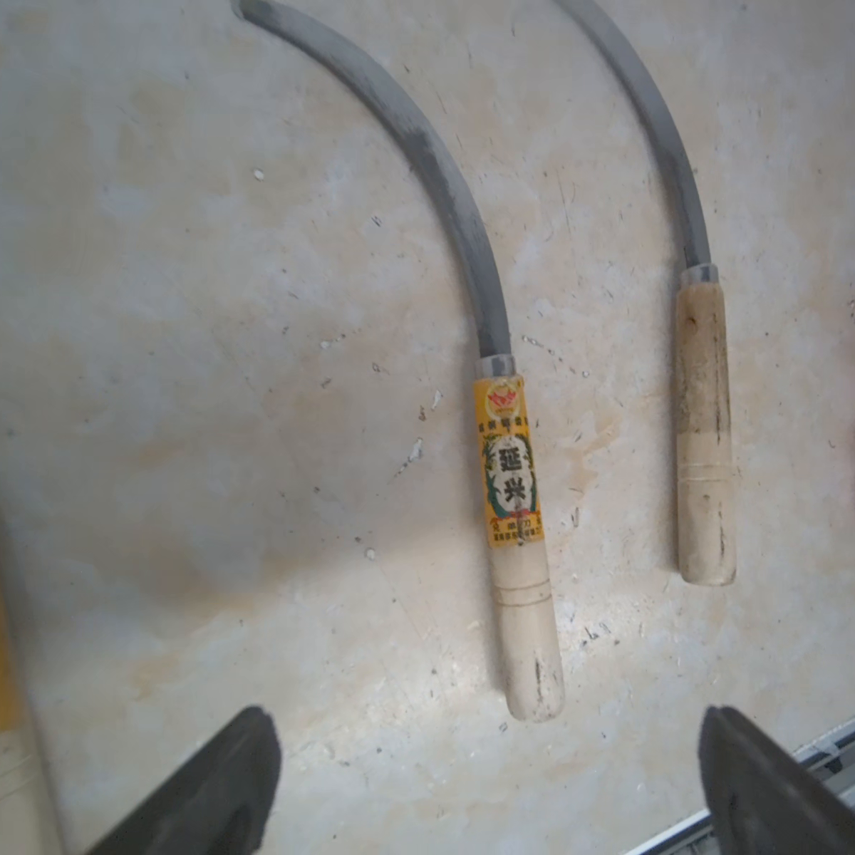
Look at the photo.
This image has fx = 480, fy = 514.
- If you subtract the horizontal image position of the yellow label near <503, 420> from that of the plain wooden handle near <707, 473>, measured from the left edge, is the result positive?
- Yes.
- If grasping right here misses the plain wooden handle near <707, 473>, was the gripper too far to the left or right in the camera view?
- Left.
